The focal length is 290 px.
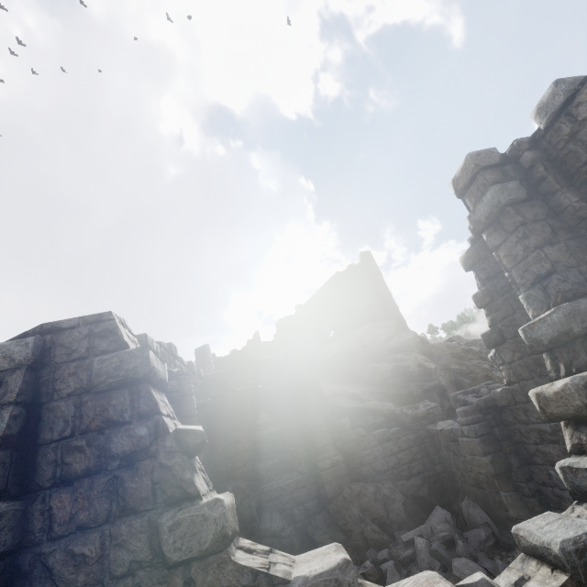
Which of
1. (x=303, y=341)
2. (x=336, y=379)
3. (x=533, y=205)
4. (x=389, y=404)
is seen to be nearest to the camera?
(x=533, y=205)

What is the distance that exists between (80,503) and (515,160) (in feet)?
28.3

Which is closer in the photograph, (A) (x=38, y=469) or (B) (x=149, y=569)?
(B) (x=149, y=569)

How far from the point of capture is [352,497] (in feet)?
34.3

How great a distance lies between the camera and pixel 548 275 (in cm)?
474

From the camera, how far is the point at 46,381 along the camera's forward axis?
3.73 metres

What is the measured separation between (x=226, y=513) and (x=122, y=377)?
202 centimetres

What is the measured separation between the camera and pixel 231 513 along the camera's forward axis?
3480 millimetres

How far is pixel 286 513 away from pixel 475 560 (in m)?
6.32

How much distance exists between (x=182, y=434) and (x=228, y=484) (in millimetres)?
9668

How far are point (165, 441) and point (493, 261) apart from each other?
25.4 ft

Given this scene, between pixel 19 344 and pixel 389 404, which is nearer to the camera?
pixel 19 344

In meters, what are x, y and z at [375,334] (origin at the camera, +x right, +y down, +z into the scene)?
(6.59, 3.28, 23.56)

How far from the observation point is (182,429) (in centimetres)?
357

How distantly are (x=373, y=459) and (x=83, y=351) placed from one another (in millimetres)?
11983

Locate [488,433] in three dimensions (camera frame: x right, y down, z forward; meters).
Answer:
(5.35, 3.84, 8.06)

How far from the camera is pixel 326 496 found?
1134 centimetres

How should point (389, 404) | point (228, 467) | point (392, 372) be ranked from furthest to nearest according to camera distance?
point (392, 372), point (389, 404), point (228, 467)

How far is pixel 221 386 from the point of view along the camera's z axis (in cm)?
921

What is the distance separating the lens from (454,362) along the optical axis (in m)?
20.0

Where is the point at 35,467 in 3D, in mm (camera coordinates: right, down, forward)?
(-2897, 1950, 3293)

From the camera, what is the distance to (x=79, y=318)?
13.6 feet

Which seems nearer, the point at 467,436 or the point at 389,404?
the point at 467,436
